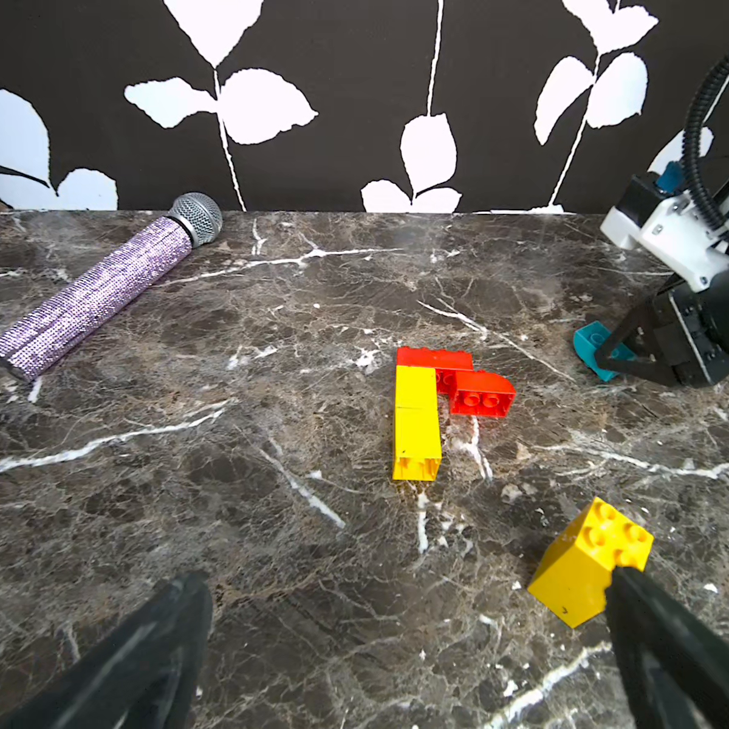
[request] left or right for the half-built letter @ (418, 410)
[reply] right
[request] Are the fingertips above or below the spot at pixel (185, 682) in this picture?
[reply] Above
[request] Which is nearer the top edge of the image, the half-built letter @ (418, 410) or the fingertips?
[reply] The half-built letter @ (418, 410)
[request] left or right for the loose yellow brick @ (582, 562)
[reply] right
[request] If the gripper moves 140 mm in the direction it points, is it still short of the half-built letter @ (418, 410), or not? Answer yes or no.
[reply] Yes
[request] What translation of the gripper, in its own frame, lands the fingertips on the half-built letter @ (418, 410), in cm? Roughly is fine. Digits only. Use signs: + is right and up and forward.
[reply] [1, -8, 19]
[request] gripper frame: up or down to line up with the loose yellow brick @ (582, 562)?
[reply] down
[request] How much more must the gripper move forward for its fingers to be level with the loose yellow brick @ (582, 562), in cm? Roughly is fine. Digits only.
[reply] 8
